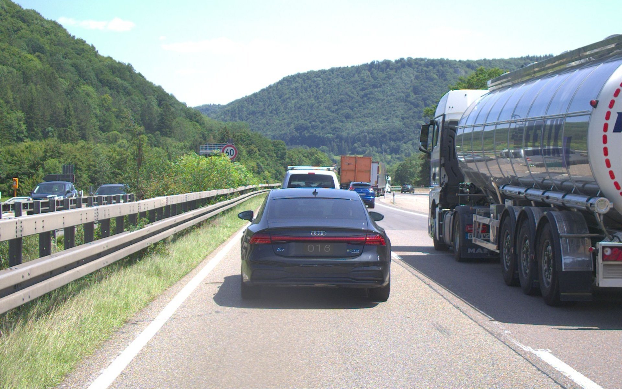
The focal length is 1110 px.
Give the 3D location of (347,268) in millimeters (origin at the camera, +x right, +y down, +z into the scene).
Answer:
(448, 894, 12778)

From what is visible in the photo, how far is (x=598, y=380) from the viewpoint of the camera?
857 cm

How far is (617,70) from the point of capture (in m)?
12.4

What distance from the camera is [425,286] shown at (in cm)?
1587

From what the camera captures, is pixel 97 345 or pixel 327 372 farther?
pixel 97 345

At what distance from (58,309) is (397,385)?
4.38 meters

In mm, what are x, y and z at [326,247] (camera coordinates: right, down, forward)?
(201, 654, 12869)

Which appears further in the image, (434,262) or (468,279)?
(434,262)

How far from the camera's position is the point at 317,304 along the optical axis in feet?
44.2

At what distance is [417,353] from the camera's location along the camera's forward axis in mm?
9841

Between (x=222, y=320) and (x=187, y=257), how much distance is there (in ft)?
22.4

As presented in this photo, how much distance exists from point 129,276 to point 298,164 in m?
14.9

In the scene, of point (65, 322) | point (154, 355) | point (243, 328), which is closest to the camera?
point (154, 355)

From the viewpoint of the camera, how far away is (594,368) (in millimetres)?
9106

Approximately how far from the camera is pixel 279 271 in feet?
42.2

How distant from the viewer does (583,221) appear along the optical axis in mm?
13121

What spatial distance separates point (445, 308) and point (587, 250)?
178cm

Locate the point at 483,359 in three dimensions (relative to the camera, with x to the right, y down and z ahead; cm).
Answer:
(148, 143, 944)

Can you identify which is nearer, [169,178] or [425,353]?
[425,353]

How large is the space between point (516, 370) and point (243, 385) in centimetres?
230

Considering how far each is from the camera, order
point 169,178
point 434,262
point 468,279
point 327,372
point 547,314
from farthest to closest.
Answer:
point 169,178, point 434,262, point 468,279, point 547,314, point 327,372

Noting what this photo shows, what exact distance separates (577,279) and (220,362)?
5247 mm

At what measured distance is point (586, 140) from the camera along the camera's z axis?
40.4 feet
